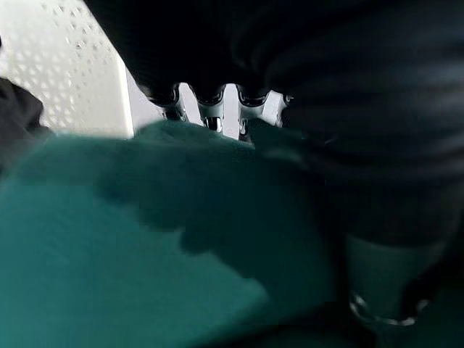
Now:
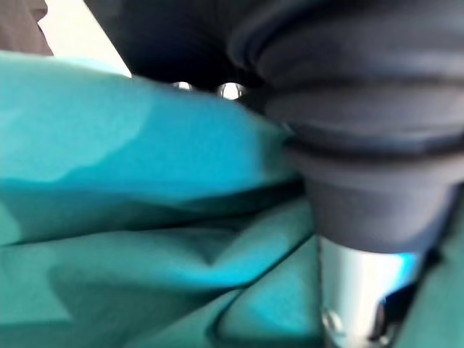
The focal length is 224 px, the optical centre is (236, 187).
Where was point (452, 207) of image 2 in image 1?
out of view
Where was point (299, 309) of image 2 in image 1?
out of view
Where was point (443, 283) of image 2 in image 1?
out of view
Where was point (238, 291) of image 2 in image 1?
out of view
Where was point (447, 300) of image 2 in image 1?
out of view
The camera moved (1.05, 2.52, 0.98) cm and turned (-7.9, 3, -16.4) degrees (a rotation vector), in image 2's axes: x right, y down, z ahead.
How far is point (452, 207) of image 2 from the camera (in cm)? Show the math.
Match in image 1: out of view, so can't triangulate
Estimated depth ≈ 6.2 cm
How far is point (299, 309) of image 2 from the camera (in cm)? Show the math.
Match in image 1: out of view, so can't triangulate
Estimated depth ≈ 7.7 cm
